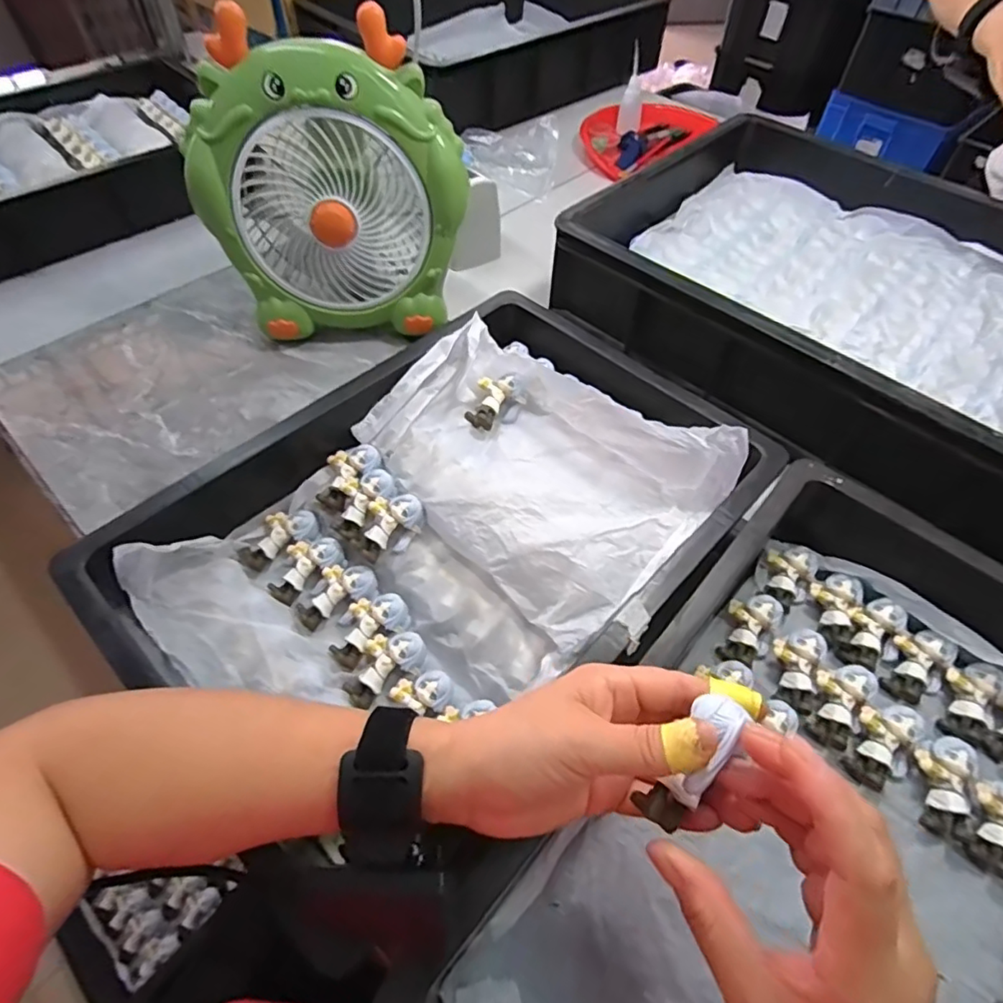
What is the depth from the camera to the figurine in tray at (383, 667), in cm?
41.4
